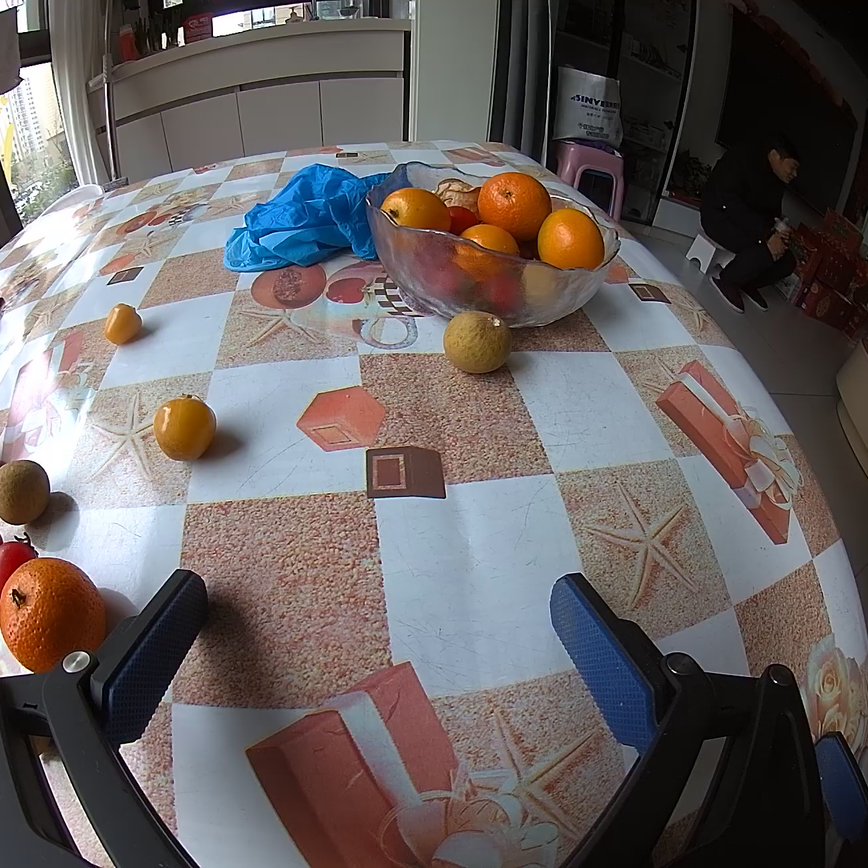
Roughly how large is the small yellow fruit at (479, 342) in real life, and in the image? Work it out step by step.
Actual span ≈ 2.7 cm
Edge pixels: (443, 342), (511, 342)
Apparent span = 511 - 443 = 68 px
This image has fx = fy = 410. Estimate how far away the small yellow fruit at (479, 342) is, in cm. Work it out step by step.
Depth = focal length · actual span / apparent span = 410 · 2.7 / 68 = 16.3 cm
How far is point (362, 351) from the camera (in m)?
0.179
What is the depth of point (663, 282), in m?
0.220
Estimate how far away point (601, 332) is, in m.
0.192
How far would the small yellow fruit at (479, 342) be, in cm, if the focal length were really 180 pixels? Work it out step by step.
Depth = focal length · actual span / apparent span = 180 · 2.7 / 68 = 7.1 cm
